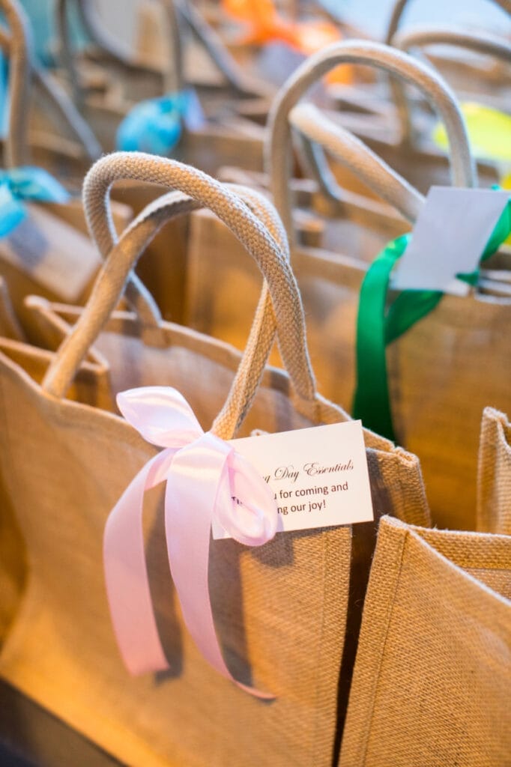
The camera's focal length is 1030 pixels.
Prompt: Farther one, the blue ribbon bow near x=154, y=124 or the pink satin ribbon bow near x=186, y=524?
Response: The blue ribbon bow

Prompt: Quick check: width of the rope handle near x=137, y=243? No need to be exact.
Response: 14 centimeters

Prompt: What gripper opening do I need for the pink satin ribbon bow near x=186, y=524? No need to be exact.
Response: 9 centimeters

